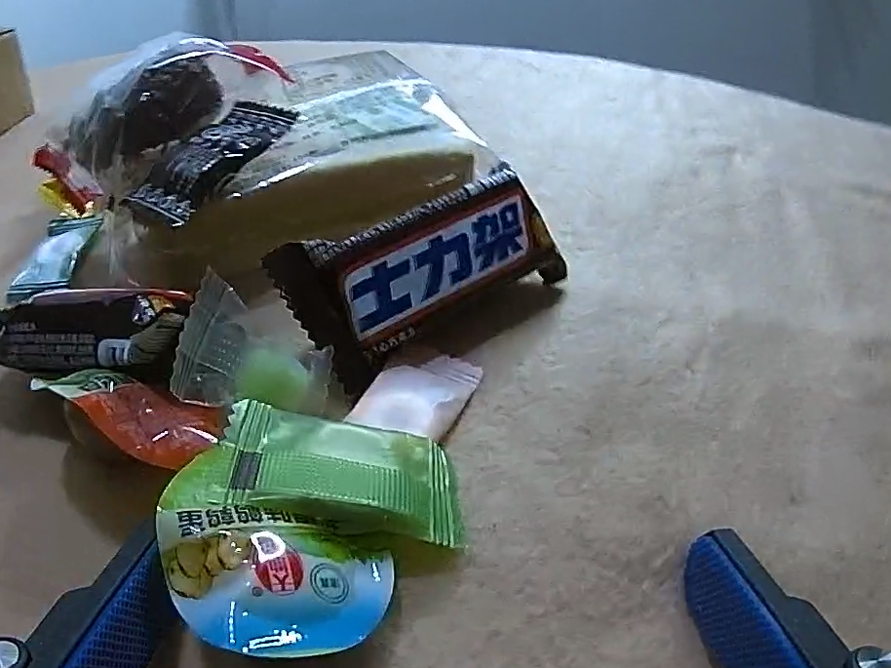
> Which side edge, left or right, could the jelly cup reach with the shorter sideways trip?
Left
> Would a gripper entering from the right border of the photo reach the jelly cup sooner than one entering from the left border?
No
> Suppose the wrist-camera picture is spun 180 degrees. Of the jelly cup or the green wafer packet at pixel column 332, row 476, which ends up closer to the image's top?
The jelly cup
